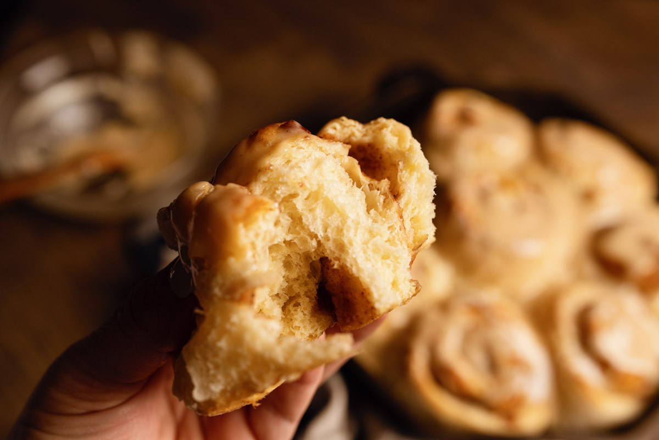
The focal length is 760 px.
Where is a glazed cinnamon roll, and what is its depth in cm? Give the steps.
Pixel: (509, 230)
Opposite edges: (435, 220), (580, 241)
Apparent size = √((580 − 435)² + (241 − 220)²) = 147 px
Actual size ≈ 7.8 cm
Distance = focal length × actual size ÷ apparent size = 760 × 7.8 ÷ 147 = 40.3 cm
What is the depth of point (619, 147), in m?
0.46
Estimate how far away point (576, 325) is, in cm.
38.5
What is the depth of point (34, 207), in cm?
45.2
